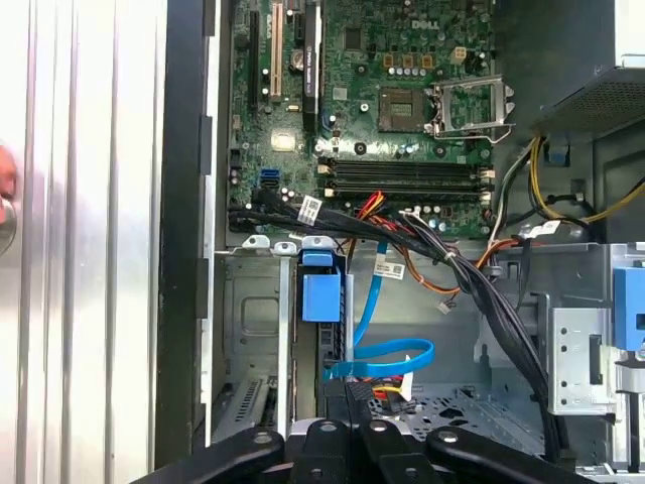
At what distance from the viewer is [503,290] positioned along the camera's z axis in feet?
1.135

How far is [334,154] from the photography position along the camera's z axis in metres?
0.371

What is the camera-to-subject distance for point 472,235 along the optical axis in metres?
0.375

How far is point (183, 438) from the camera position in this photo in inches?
7.99

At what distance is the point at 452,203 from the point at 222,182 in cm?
20.9

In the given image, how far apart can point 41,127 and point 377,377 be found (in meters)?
0.382

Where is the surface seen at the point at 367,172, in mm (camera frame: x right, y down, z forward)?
(43, -66, 362)

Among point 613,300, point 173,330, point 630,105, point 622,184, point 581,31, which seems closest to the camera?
point 173,330

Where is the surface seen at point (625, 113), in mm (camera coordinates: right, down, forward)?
(239, -104, 309)

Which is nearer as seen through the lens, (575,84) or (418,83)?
(575,84)

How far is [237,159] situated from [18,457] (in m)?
0.342

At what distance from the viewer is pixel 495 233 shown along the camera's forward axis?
1.194 feet

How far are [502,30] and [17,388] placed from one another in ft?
1.855

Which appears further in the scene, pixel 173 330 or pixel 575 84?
pixel 575 84

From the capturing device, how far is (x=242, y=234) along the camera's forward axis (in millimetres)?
372

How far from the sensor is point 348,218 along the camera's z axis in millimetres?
292

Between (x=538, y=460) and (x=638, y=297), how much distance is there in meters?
0.174

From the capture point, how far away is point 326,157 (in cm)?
35.3

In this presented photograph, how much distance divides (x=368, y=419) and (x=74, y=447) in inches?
14.60

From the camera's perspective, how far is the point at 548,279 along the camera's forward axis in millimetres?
286

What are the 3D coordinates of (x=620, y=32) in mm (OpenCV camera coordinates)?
(180, -128, 238)

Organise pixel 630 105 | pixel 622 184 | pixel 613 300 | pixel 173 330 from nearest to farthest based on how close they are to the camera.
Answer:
pixel 173 330 < pixel 613 300 < pixel 630 105 < pixel 622 184

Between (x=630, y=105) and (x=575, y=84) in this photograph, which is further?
(x=630, y=105)
